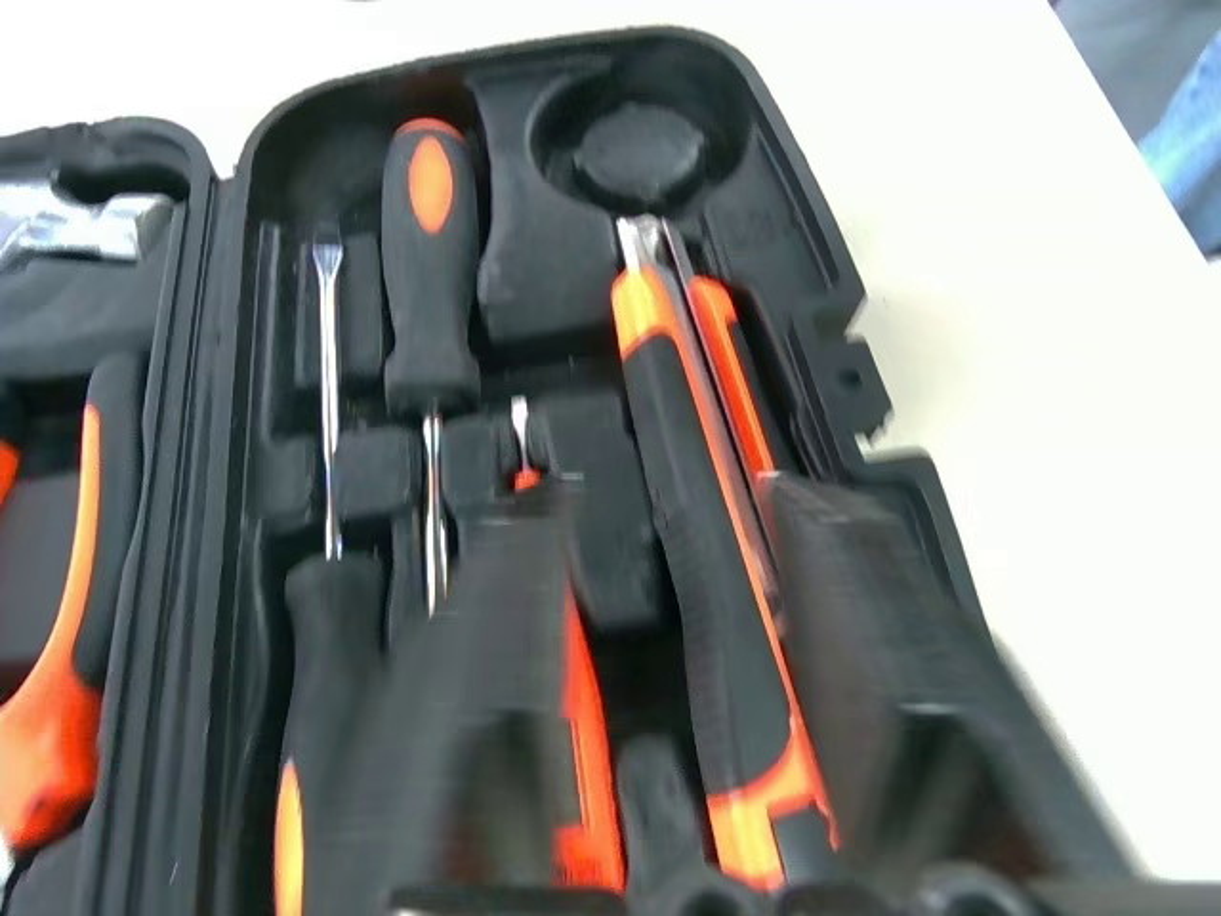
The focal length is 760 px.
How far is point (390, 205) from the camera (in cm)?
19.2
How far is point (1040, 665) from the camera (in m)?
0.15
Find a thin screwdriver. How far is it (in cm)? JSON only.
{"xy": [430, 214], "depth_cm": 18.9}
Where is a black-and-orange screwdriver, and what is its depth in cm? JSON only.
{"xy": [48, 720], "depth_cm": 14.0}
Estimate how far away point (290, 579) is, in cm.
15.4
